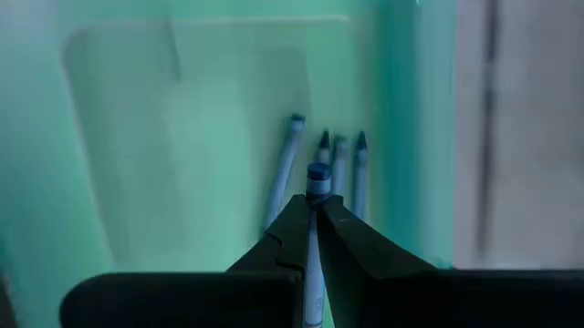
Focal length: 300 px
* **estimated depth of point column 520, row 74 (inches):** 9.5
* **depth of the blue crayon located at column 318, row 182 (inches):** 4.0
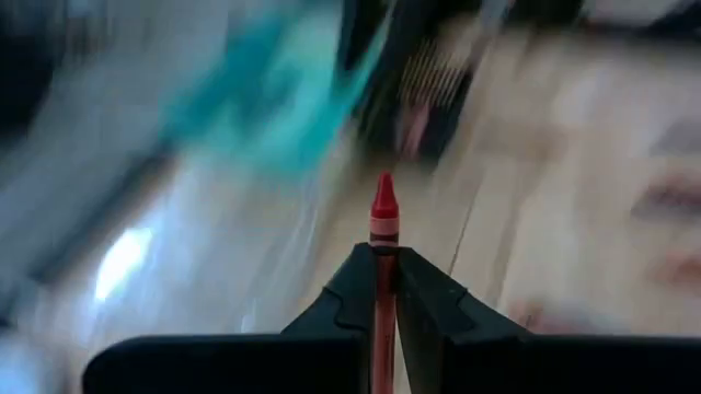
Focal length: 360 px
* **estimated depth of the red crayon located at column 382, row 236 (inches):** 3.8
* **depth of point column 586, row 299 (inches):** 11.3
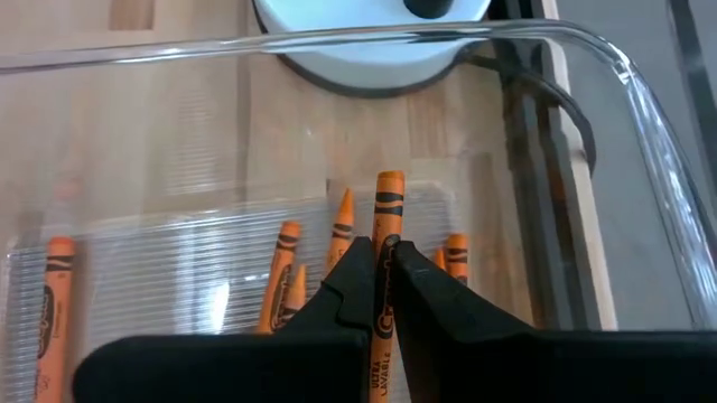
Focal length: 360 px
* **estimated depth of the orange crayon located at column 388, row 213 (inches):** 4.1
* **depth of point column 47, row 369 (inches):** 5.9
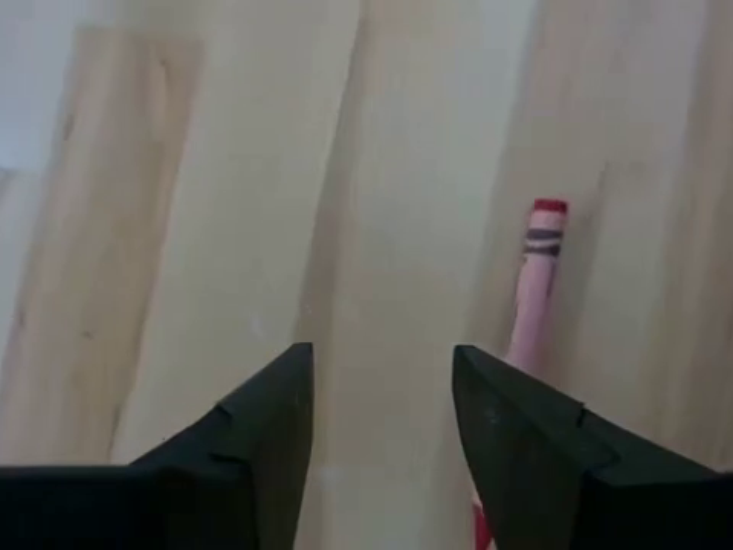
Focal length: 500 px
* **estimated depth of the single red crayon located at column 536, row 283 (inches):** 5.1
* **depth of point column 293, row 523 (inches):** 3.2
